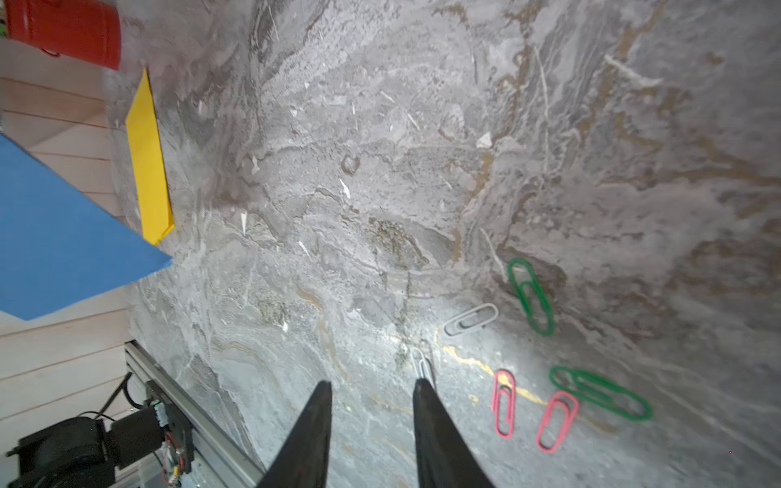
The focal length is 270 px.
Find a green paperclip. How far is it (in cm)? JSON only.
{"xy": [584, 392], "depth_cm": 9.9}
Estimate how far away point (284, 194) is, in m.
0.204
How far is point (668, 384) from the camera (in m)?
0.086
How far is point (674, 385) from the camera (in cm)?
8.5
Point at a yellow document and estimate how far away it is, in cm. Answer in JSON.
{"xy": [142, 120], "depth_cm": 40.8}
